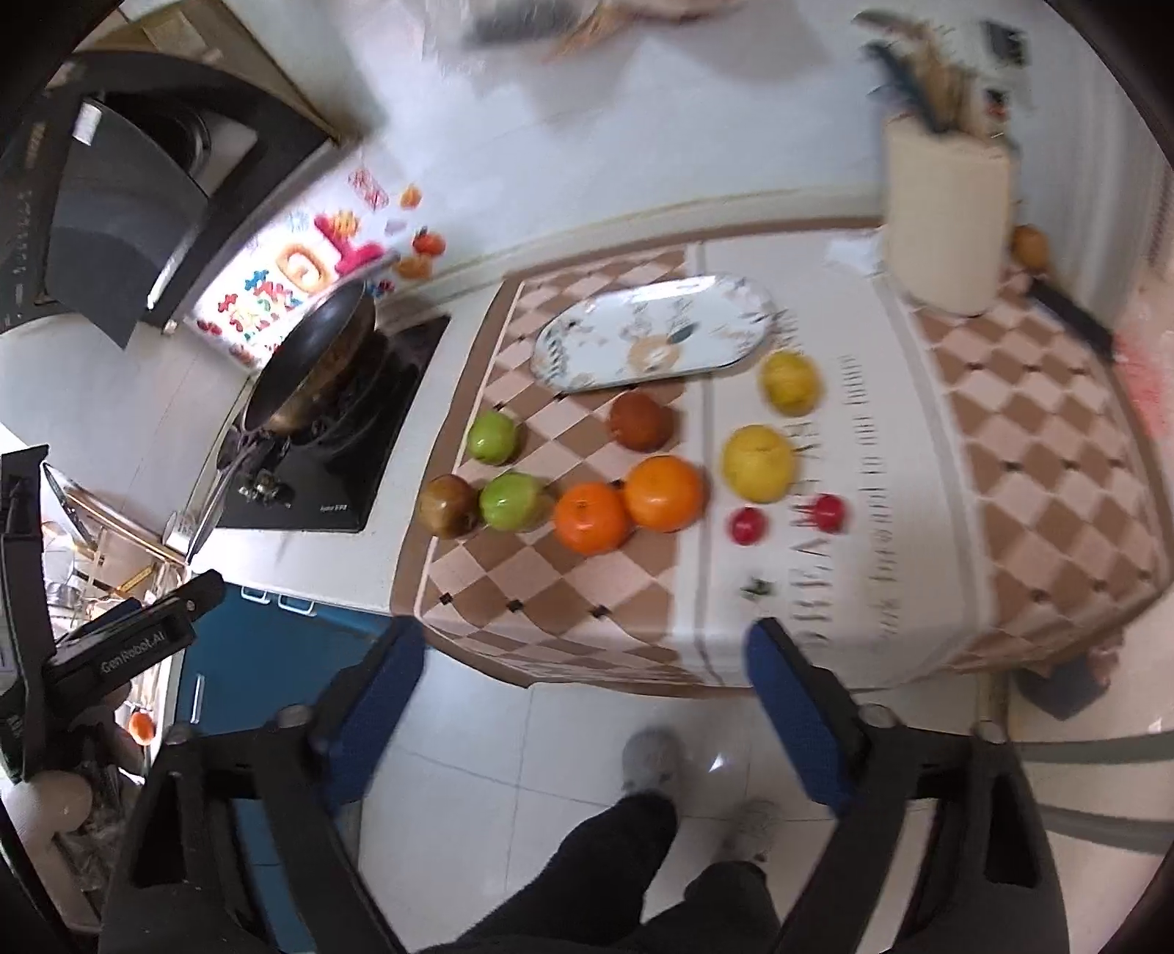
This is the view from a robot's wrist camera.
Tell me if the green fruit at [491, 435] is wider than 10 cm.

No.

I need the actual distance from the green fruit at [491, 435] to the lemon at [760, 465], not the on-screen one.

Approx. 27.6 cm.

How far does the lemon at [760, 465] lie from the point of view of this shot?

Approx. 33.5 cm.

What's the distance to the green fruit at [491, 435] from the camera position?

Approx. 47.2 cm.

